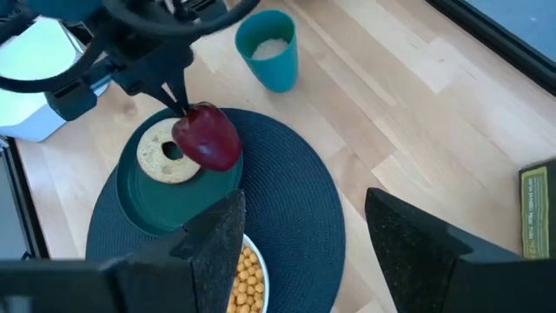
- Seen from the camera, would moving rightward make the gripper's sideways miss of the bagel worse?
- Yes
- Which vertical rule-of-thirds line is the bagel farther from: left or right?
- Right
